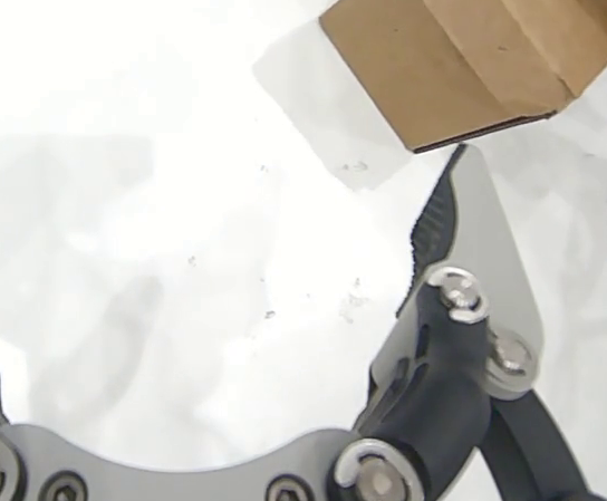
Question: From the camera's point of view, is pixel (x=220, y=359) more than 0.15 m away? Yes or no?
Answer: yes

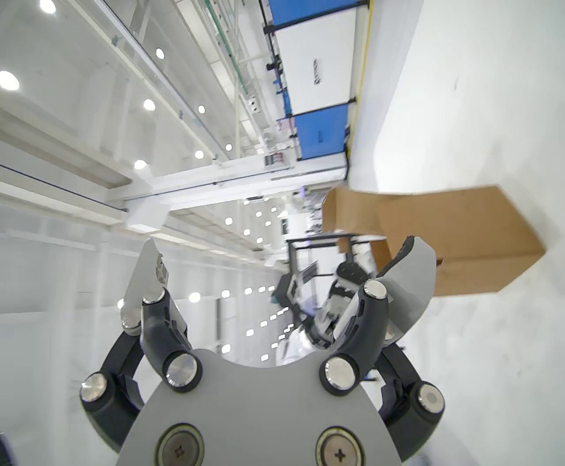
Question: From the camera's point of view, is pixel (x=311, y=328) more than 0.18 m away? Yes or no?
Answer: yes

